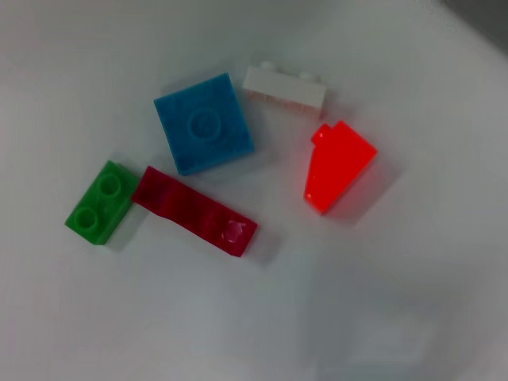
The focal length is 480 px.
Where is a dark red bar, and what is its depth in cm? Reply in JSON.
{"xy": [159, 194], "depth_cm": 19.2}
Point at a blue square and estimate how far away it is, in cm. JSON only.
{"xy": [202, 117], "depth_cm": 19.1}
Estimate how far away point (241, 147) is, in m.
0.189
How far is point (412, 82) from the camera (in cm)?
19.8
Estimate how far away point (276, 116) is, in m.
0.199
